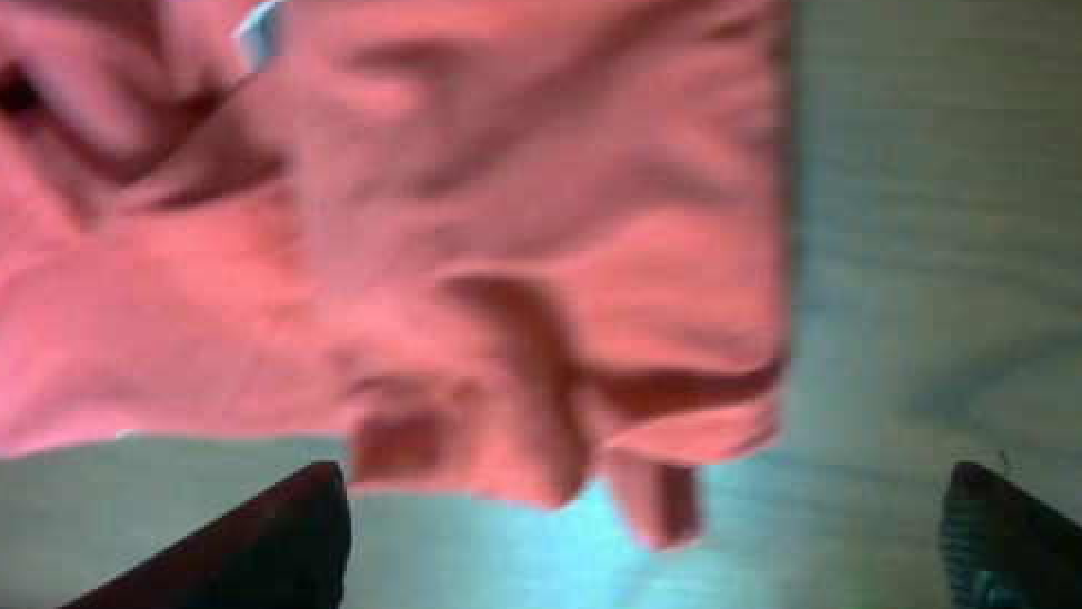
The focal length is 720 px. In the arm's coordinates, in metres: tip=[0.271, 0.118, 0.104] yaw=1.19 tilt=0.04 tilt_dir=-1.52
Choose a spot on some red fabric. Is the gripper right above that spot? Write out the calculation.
Red fabric: at (414, 245)
Spot straight below the gripper: (658, 249)
Error right in the image: about -0.059 m
Error up in the image: about -0.001 m
Image right, in the arm's axes = (cos(yaw), sin(yaw)) = (cos(1.19), sin(1.19)) = (0.372, 0.928)
Image up, in the arm's axes = (-sin(yaw), cos(yaw)) = (-0.928, 0.372)
Move = error right * image right + error up * image up = -0.059 * (0.372, 0.928) + (-0.001) * (-0.928, 0.372) = (-0.021, -0.055) m
New position = tip + move = (0.271, 0.118) + (-0.021, -0.055) = (0.250, 0.063) m
Length of the move = sqrt((-0.021)^2 + (-0.055)^2) = 0.059 m
Lined up (within 0.02 m)? 0.059 >= 0.02, so no
